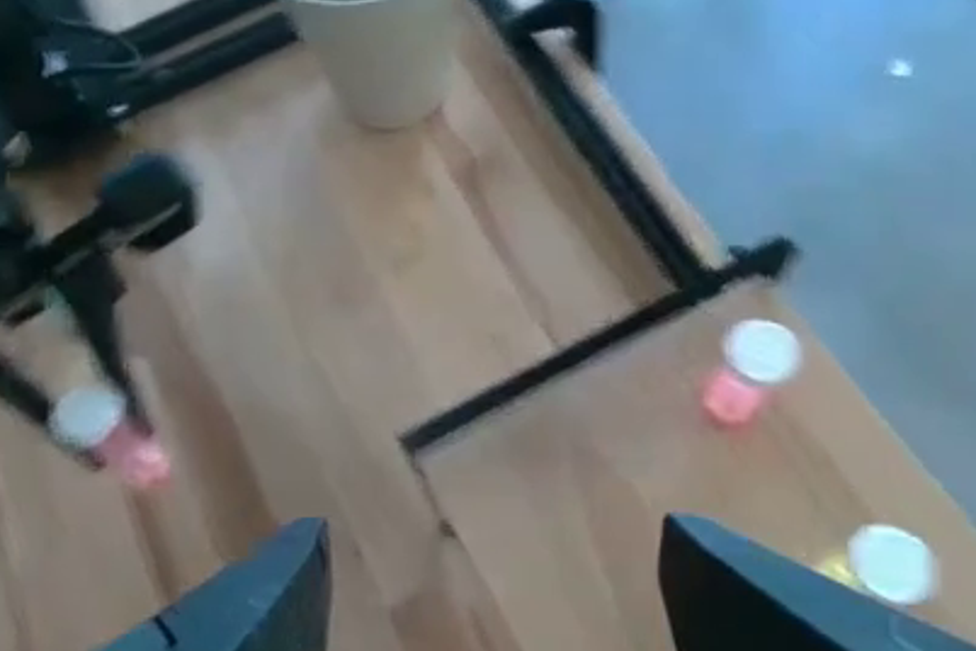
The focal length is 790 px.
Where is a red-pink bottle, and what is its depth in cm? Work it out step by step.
Location: (761, 365)
Opposite edges: (724, 350), (769, 392)
Apparent span = sqrt((769 - 724)^2 + (392 - 350)^2) = 62 px
Physical span: about 2.4 cm
Depth = focal length * physical span / apparent span = 790 * 2.4 / 62 = 30.6 cm
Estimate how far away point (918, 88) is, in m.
1.570
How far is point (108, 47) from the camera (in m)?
0.649
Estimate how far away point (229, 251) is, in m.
0.603
